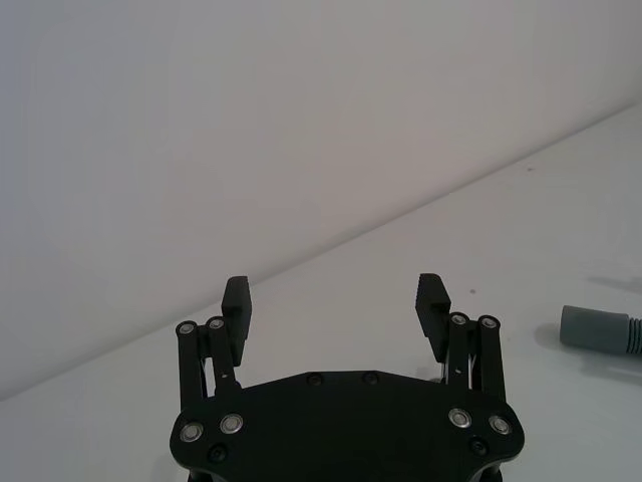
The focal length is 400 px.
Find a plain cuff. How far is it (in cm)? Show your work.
Pixel: (592, 329)
Opposite edges: (592, 348), (598, 311)
Size in the image = sqrt((598 - 592)^2 + (348 - 311)^2) = 37 px
Real size ≈ 2.7 cm
Distance = focal length * real size / size in the image = 400 * 2.7 / 37 = 29.2 cm
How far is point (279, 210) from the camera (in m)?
0.389
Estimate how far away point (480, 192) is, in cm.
50.0
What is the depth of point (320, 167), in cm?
39.7
